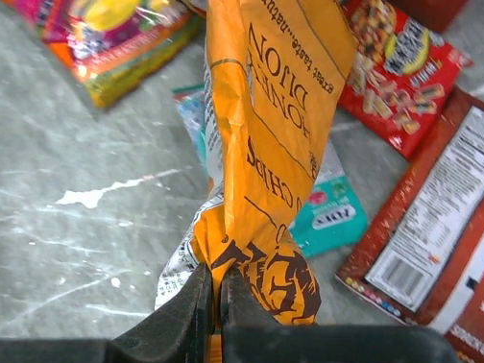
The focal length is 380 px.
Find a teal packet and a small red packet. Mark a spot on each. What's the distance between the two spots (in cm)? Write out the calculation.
Teal packet: pixel (331, 221), depth ≈ 34.5 cm
Small red packet: pixel (406, 69), depth ≈ 34.7 cm
Offset in the image plane ≈ 15.7 cm
Depth offset = 34.7 − 34.5 = 0.2 cm
Straight-line distance = √(offset in the image plane² + depth offset²) = √(15.7² + 0.2²) = 15.7 cm
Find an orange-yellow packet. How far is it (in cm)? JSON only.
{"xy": [278, 57], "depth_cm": 17.6}
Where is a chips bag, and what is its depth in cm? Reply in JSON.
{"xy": [111, 42], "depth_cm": 33.0}
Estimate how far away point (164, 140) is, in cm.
35.6
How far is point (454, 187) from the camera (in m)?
0.356
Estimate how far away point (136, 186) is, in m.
0.349
